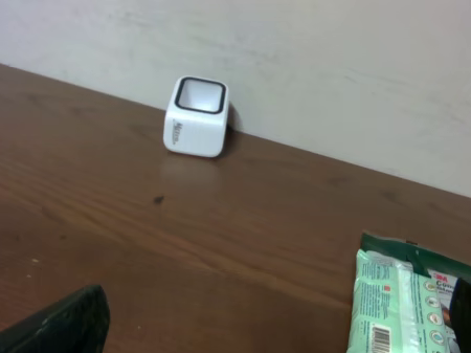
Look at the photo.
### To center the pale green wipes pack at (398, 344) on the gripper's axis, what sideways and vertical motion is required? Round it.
Right by 10 cm and down by 15 cm

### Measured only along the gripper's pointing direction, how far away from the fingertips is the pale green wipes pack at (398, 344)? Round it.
12 cm

